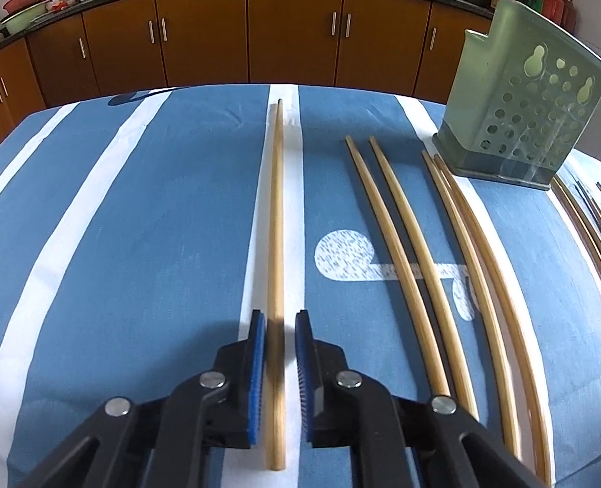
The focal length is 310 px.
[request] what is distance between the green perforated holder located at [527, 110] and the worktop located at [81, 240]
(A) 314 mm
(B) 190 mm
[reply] (A)
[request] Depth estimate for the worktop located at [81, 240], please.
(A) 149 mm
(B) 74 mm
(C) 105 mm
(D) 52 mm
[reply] (A)
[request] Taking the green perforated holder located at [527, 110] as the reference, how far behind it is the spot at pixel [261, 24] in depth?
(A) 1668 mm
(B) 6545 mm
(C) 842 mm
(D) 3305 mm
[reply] (C)
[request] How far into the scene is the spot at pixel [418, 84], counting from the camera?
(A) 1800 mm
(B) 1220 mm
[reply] (B)
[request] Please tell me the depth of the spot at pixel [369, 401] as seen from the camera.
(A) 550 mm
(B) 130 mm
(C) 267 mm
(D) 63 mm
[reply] (D)
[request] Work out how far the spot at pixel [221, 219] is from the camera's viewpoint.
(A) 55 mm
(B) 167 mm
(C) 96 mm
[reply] (B)
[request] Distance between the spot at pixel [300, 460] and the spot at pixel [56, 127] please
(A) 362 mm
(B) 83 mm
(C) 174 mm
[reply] (A)
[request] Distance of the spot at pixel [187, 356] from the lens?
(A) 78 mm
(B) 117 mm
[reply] (B)
